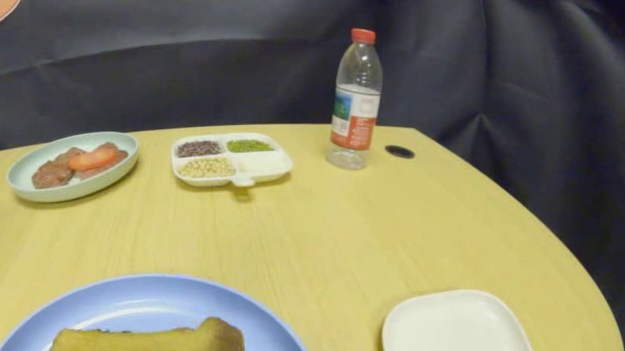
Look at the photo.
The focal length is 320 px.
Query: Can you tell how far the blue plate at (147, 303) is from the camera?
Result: 7.4 in
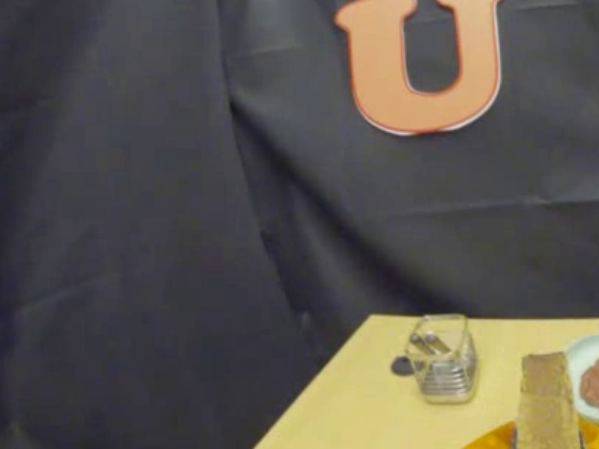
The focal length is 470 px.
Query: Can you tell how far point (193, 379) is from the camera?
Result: 32.9 in
